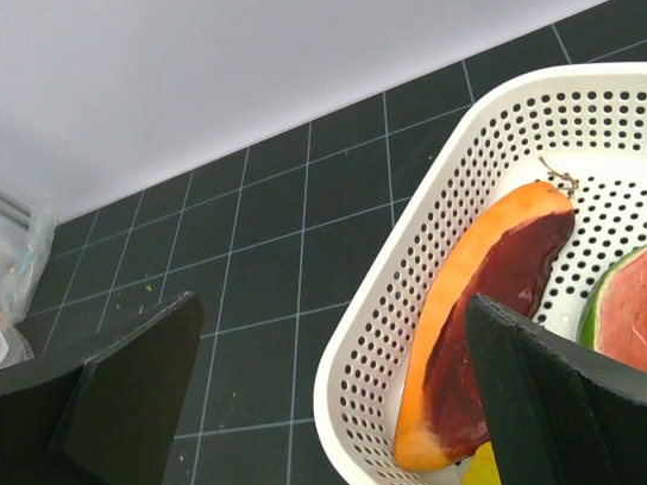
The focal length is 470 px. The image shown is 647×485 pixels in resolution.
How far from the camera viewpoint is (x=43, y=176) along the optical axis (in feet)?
2.593

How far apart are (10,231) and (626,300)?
2.968ft

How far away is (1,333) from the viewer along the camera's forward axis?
66.0 cm

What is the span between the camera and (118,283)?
2.159 feet

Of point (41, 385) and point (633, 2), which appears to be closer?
point (41, 385)

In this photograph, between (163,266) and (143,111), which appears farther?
(143,111)

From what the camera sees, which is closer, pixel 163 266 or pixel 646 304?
pixel 646 304

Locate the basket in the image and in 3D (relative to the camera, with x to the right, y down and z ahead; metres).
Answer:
[356, 367], at (0.024, 0.092, 0.339)

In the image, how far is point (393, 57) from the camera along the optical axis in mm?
589

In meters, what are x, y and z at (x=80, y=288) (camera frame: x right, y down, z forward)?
(-0.360, 0.068, 0.698)

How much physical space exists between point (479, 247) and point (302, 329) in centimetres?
18.9

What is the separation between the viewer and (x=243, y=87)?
63.3 centimetres

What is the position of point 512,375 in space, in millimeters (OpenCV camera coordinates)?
(46, 32, 110)

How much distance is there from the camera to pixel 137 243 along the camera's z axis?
690 mm

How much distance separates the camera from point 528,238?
36.8cm

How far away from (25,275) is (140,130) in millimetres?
308

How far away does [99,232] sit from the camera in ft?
2.500

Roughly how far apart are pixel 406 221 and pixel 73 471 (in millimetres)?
304
